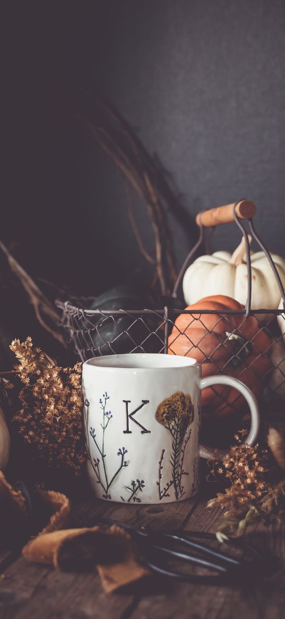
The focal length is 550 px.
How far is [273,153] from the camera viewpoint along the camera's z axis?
1121 millimetres

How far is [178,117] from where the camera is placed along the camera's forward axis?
119 cm

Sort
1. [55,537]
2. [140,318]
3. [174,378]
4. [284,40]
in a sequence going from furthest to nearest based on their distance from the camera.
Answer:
[284,40] > [140,318] > [174,378] > [55,537]

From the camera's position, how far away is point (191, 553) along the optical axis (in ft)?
1.47

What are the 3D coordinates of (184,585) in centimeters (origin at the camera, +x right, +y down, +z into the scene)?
(3, 21, 42)

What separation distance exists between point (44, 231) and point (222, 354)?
0.65m

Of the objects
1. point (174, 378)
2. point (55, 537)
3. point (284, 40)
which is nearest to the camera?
point (55, 537)

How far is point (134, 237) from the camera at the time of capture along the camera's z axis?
123 cm

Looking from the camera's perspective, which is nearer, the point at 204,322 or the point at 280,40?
the point at 204,322

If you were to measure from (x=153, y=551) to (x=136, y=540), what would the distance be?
0.9 inches

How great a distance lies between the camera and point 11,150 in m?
1.17

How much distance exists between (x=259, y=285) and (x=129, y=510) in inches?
17.2

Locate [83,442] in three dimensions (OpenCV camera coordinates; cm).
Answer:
(-7, 15, 63)

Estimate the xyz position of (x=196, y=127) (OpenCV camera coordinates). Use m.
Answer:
(0.12, -0.39, 1.18)

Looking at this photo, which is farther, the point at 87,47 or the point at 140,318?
the point at 87,47

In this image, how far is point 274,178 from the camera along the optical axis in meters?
1.12

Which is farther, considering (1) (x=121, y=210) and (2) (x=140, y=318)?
(1) (x=121, y=210)

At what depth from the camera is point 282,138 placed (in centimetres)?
111

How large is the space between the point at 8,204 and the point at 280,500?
0.85 metres

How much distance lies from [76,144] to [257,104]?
1.31 feet

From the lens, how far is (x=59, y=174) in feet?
4.02

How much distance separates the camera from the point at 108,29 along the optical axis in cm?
121

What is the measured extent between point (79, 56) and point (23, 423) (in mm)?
914
